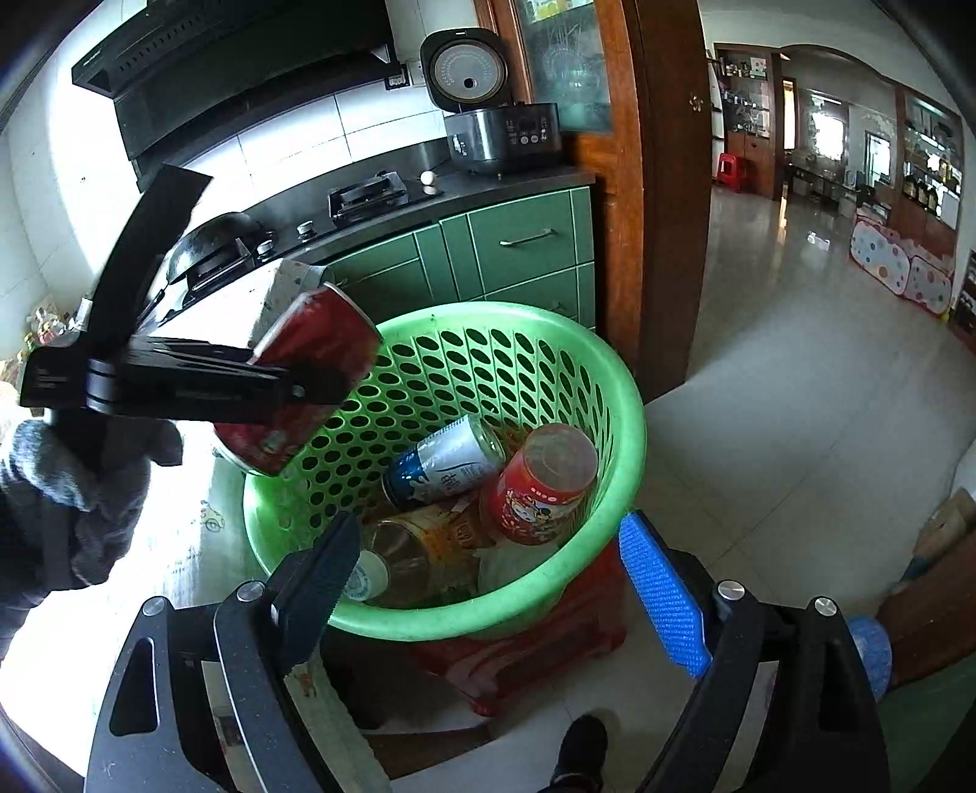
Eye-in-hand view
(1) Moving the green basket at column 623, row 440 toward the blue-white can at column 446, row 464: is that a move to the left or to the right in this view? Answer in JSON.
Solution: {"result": "left"}
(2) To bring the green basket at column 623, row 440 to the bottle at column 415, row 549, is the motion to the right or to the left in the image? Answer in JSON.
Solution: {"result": "left"}
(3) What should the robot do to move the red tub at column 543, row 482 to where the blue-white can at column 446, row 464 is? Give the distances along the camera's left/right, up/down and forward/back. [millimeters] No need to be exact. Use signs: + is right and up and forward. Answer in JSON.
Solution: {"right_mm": -74, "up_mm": 2, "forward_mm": 82}
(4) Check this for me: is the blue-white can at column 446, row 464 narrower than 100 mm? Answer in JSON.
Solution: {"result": true}
